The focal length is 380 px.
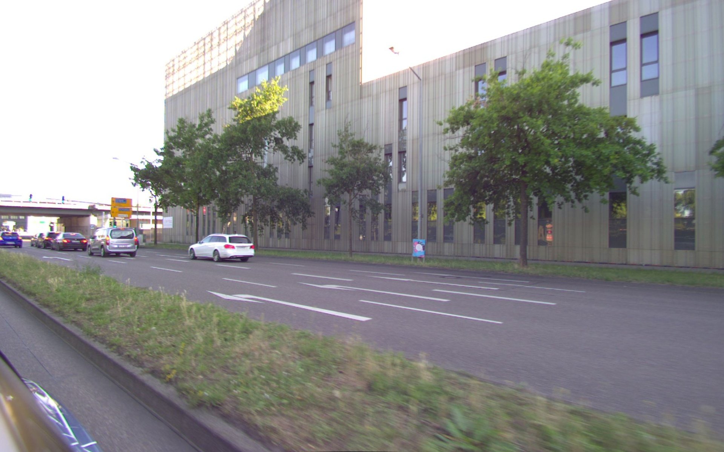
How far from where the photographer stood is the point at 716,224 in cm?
1698

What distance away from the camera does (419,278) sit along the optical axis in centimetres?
1382

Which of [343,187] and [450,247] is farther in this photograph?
[450,247]

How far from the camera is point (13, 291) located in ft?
27.1

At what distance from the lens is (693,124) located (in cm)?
1762

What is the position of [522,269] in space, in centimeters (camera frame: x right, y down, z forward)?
(686, 178, 1553)

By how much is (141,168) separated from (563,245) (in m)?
41.0

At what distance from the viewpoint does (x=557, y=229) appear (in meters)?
21.3

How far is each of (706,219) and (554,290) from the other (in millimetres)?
12305

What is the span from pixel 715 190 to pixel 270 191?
24.6m

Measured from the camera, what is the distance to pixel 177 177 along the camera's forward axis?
36.0 meters

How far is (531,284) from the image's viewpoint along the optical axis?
1242 cm

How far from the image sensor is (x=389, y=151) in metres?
29.3

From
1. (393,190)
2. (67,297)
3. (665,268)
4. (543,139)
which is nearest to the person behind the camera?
(67,297)

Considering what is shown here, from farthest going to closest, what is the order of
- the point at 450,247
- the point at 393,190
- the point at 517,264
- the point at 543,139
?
the point at 393,190, the point at 450,247, the point at 517,264, the point at 543,139

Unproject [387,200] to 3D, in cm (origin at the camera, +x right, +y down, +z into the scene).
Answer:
(241, -182, 2941)

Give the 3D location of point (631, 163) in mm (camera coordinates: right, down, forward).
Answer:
(9343, -2026, 12760)

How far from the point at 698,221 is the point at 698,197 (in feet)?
3.56

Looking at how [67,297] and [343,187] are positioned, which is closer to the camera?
[67,297]

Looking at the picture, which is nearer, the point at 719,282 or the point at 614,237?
the point at 719,282

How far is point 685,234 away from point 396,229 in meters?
16.6

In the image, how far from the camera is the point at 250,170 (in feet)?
94.3

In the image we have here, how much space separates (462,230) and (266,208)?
1673 cm
